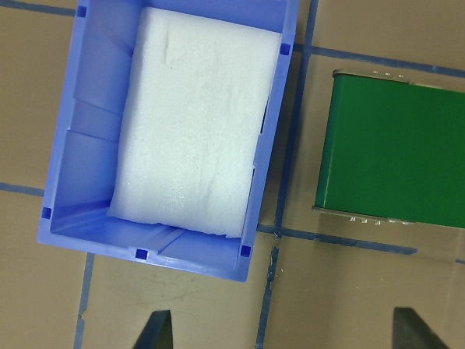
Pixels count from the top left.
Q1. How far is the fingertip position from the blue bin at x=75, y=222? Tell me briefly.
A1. My estimate: 29.0 cm.

